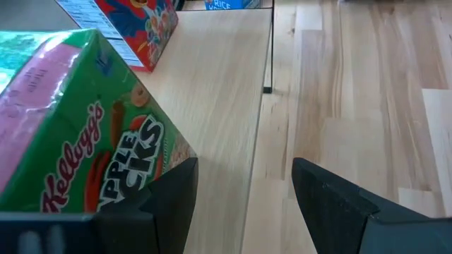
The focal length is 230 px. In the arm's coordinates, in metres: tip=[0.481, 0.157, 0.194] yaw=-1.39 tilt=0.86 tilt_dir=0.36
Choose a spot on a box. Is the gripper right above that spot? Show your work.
Box: pixel (93, 141)
Spot straight below the gripper: (269, 219)
Gap right in the image: about -0.042 m
Gap up in the image: about -0.005 m, after correcting for the viewing angle (in raw pixels, the point is above the landing spot)
Image right, in the arm's axes = (cos(yaw), sin(yaw)) = (cos(-1.39), sin(-1.39)) = (0.180, -0.984)
Image up, in the arm's axes = (-sin(yaw), cos(yaw)) = (0.984, 0.180)
Move = gap right * image right + gap up * image up = -0.042 * (0.180, -0.984) + (-0.005) * (0.984, 0.180) = (-0.012, 0.040) m
New position = tip + move = (0.481, 0.157) + (-0.012, 0.040) = (0.469, 0.197) m
Distance to move = sqrt((-0.012)^2 + 0.040^2) = 0.042 m
Lined up (within 0.02 m)? 0.042 >= 0.02, so no
